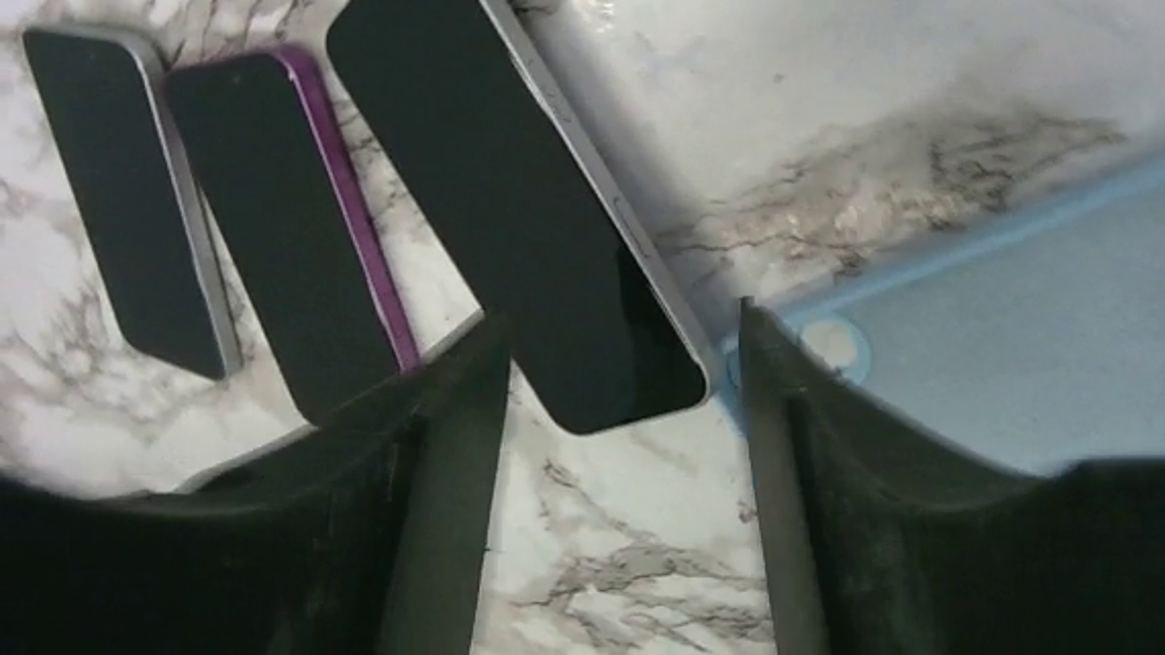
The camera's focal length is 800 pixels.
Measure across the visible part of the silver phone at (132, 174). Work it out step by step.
Real size ~ 14.6 cm
Opposite edges: (82, 24), (198, 373)
Apparent size = sqrt((198 - 82)**2 + (373 - 24)**2) = 368 px
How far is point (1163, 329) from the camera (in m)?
0.177
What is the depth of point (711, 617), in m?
0.274
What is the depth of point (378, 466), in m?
0.080
